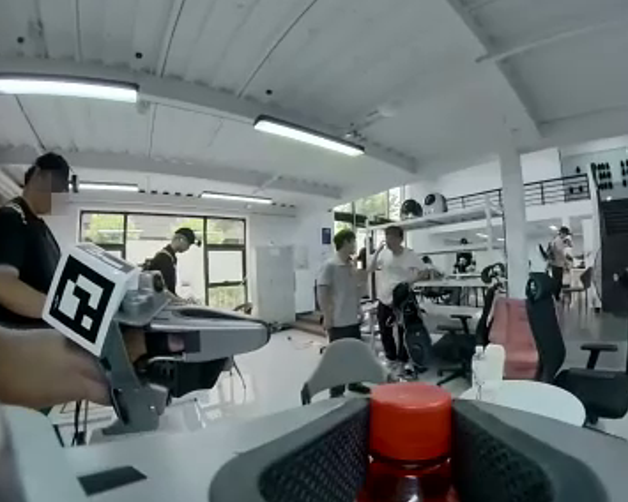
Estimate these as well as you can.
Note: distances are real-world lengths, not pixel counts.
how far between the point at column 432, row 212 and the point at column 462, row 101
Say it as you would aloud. one hundred forty-nine centimetres
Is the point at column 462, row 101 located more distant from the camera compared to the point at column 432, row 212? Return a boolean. false
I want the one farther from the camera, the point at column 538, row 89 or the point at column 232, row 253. the point at column 232, row 253
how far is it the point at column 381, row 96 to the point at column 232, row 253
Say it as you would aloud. five hundred two centimetres
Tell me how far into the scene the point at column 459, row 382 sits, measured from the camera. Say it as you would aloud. two hundred twelve centimetres
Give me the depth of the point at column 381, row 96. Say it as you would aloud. two hundred forty-six centimetres
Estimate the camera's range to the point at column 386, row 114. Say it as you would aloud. two hundred twenty-five centimetres
